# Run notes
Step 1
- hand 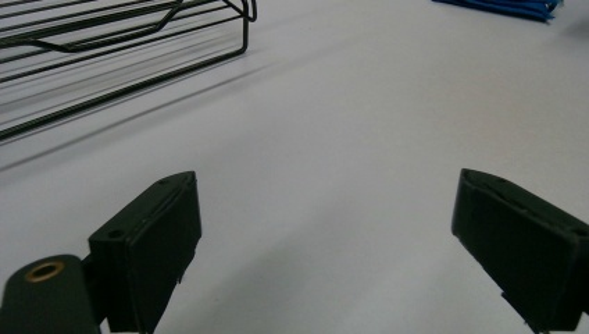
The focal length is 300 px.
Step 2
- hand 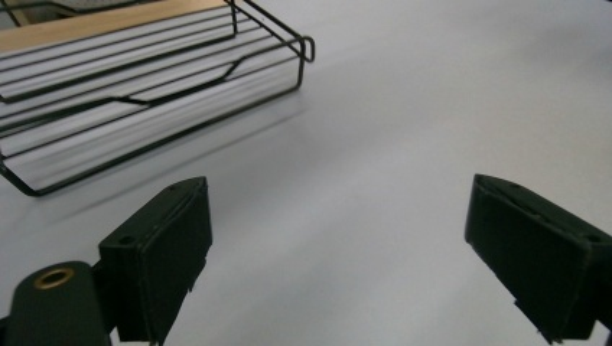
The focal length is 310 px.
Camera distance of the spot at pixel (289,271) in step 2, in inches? 6.6 inches.
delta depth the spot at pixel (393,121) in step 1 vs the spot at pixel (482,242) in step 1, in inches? 5.5 inches.
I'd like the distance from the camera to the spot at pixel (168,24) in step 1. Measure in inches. 10.7 inches.
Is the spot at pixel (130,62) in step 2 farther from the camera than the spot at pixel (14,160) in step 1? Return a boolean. True
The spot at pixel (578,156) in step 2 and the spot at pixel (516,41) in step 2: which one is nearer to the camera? The spot at pixel (578,156) in step 2.
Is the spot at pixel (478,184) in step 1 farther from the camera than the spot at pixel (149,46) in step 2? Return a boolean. False
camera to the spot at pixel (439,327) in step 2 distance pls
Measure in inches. 6.0 inches.
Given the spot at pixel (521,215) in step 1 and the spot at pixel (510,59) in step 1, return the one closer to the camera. The spot at pixel (521,215) in step 1.
